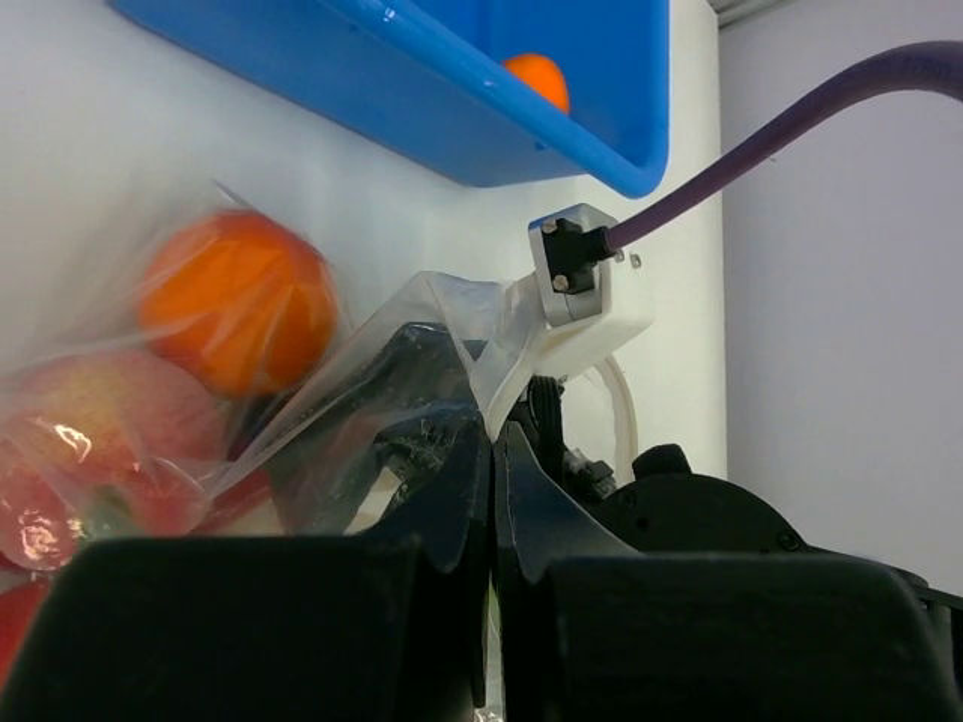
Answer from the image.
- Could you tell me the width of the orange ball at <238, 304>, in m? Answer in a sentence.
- I'd estimate 0.076 meters.
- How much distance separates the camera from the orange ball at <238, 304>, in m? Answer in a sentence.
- It's about 0.235 meters away.
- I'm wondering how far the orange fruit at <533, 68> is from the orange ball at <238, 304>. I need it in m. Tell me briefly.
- 0.212 meters or so.
